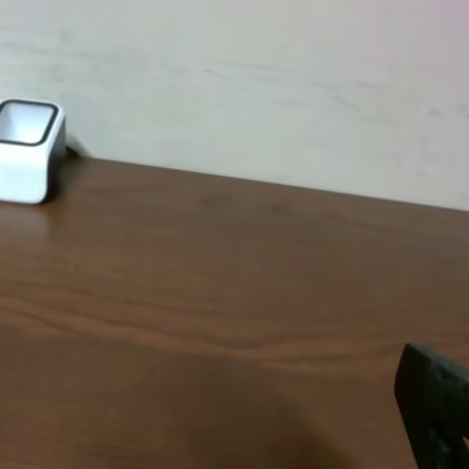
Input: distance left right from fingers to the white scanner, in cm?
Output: Left by 17.4 cm
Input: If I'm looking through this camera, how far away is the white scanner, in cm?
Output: Approx. 45.7 cm
